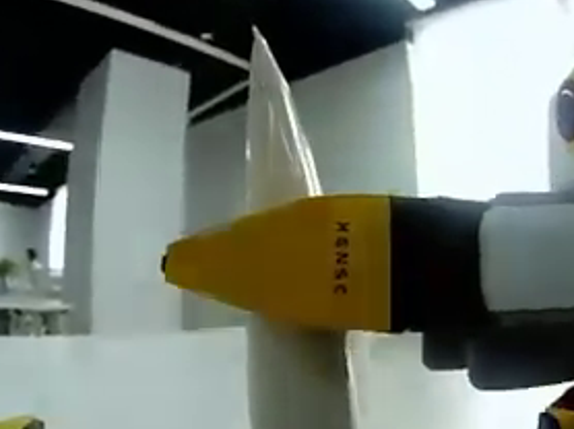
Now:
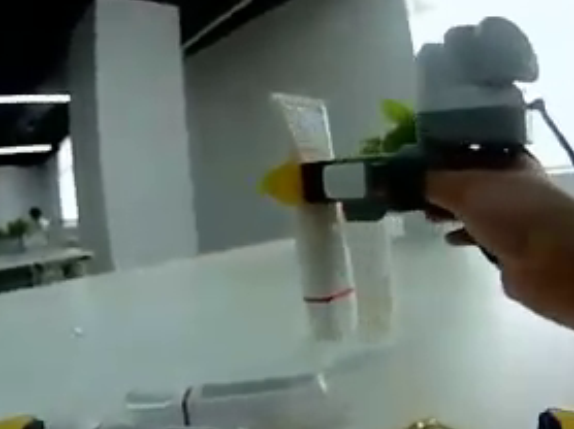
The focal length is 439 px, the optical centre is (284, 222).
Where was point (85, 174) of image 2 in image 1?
[77, 226]
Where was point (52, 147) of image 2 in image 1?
[48, 193]
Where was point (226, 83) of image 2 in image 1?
[228, 156]
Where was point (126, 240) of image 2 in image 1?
[108, 303]
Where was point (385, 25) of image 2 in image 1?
[391, 115]
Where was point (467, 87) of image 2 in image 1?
moved
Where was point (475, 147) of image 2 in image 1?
moved
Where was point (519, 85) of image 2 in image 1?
moved
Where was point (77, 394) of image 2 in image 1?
out of view
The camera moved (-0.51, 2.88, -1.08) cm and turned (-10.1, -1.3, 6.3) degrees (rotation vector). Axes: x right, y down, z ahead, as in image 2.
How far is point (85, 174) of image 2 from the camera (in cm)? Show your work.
Match in image 1: (77, 226)
Lens distortion: too large to triangulate
Estimated depth: about 285.7 cm
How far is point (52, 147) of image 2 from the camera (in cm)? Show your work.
Match in image 1: (48, 193)
Lens distortion: too large to triangulate
Estimated depth: about 473.1 cm
